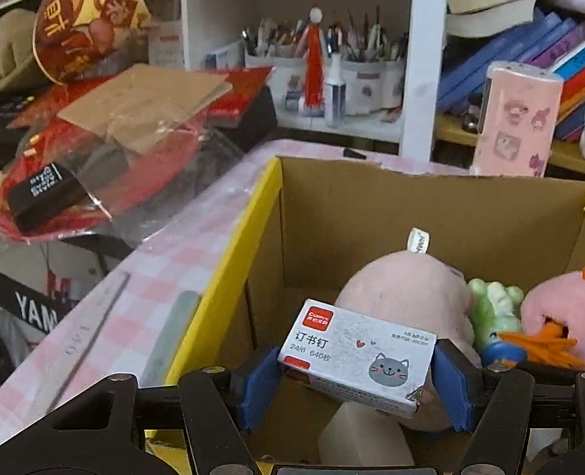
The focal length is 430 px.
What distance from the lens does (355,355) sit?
13.9 cm

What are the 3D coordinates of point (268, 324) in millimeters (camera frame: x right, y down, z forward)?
(-17, 56, 277)

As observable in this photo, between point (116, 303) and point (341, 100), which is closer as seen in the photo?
point (116, 303)

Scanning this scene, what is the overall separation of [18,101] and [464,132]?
0.859 m

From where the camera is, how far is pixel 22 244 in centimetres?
42.4

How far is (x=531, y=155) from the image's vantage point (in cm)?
38.1

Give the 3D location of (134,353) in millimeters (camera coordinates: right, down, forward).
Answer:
(-118, 83, 293)

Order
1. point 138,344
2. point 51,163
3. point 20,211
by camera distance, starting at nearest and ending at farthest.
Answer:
point 138,344
point 20,211
point 51,163

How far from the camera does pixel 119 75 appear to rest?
667 millimetres

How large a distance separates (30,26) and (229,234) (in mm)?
808

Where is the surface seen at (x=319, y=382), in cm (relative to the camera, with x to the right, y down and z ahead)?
(0.8, 4.8, 13.7)

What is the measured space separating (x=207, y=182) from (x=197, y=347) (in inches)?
13.78

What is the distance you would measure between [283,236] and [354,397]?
0.617ft

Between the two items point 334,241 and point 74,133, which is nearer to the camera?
point 334,241

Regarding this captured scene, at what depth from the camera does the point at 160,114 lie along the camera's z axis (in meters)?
0.531

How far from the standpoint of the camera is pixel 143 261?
38.4cm

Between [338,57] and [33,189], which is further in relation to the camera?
[338,57]

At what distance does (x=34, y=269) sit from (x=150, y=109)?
2.412 feet

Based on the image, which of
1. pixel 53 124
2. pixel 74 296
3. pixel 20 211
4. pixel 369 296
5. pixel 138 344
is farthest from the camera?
pixel 74 296

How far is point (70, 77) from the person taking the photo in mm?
701

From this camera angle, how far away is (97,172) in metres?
0.441

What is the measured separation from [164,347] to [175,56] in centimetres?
59.9

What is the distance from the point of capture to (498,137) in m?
0.389
